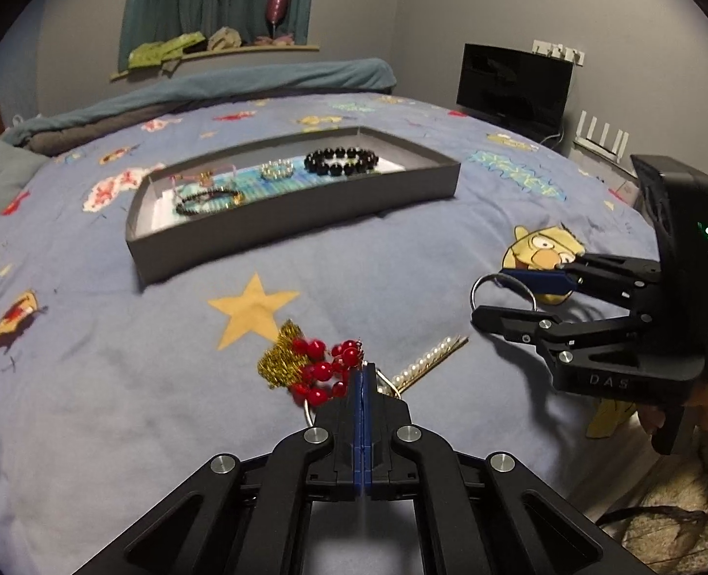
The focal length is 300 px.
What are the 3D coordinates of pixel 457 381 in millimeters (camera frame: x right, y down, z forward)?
(55, 50, 147)

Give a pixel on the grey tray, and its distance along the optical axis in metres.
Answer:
[290, 219], 0.207 metres

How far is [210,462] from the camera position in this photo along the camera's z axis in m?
0.064

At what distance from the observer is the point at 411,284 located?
0.612ft

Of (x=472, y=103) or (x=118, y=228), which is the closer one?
(x=118, y=228)

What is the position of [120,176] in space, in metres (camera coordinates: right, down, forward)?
(-0.383, -0.187, 0.357)

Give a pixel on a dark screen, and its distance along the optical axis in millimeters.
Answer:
[514,88], 1179 millimeters

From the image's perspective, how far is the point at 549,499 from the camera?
4.6 cm

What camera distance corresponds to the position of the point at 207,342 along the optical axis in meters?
0.144

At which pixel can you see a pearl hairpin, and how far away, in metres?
(426,365), 0.152 metres

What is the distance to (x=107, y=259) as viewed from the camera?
0.198 meters

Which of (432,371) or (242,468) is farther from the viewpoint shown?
(432,371)

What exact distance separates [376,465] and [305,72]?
1.385 metres

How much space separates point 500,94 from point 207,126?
4.956 feet

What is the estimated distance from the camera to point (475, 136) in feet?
1.939

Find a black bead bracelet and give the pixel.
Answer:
(341, 158)

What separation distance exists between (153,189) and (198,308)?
230mm

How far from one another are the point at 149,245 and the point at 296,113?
67.2 centimetres

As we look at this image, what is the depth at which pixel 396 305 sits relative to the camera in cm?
17.5

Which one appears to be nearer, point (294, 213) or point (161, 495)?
point (161, 495)

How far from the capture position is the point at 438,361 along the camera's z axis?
0.510 feet
